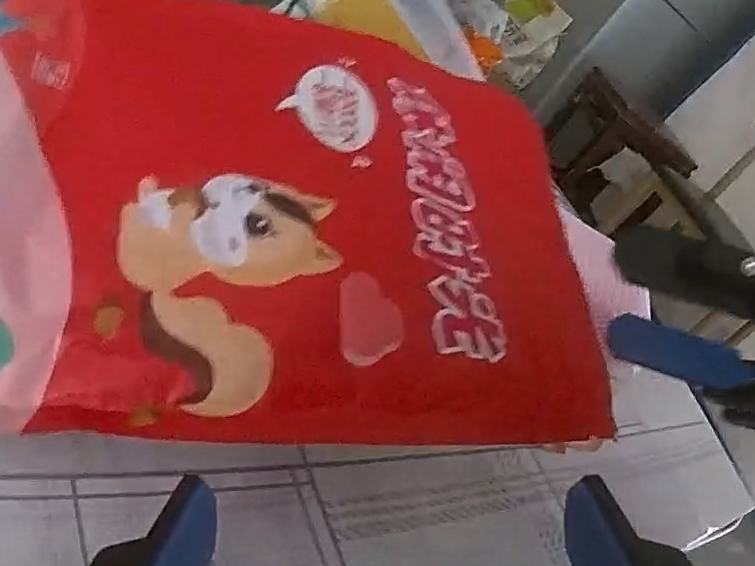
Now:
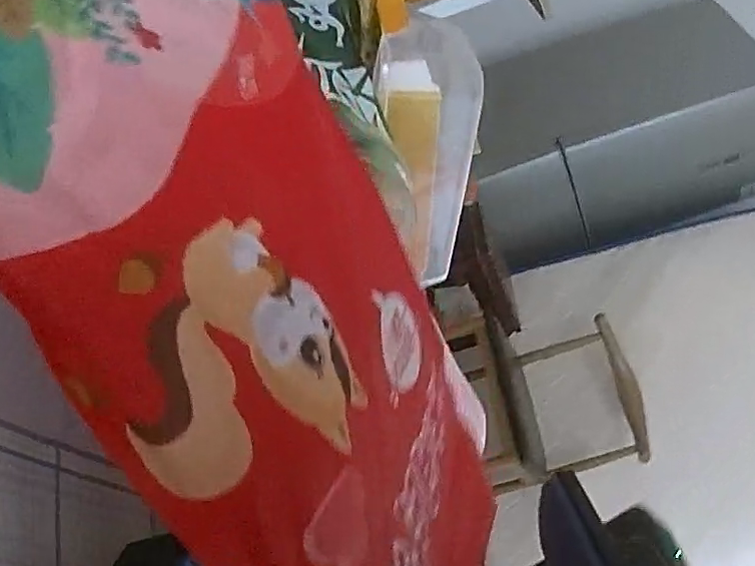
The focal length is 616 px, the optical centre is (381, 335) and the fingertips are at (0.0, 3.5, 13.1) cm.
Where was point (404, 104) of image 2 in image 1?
[343, 5]
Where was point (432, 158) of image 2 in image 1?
[407, 33]
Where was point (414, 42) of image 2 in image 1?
out of view
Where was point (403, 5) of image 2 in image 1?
out of view
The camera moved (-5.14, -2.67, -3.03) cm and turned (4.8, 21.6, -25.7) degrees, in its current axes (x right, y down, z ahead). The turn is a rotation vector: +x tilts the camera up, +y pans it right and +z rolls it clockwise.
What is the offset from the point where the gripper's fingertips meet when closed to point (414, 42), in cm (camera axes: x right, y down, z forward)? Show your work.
In image 1: out of view, so can't triangulate
Estimated depth ≈ 24.0 cm
Right of the camera ≈ 1.4 cm
Down from the camera ≈ -12.4 cm
Offset = (right, down, depth) - fingertips = (1.4, -12.4, 24.0) - (0.0, 3.5, 13.1) = (1.4, -15.9, 10.9) cm
Would the fingertips close on that exact spot? no
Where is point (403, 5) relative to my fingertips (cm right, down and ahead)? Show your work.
In image 1: out of view, so can't triangulate
Estimated depth ≈ 24.5 cm
Right of the camera ≈ 0.9 cm
Down from the camera ≈ -14.6 cm
Offset = (right, down, depth) - fingertips = (0.9, -14.6, 24.5) - (0.0, 3.5, 13.1) = (0.9, -18.1, 11.4) cm
Would the fingertips close on that exact spot? no
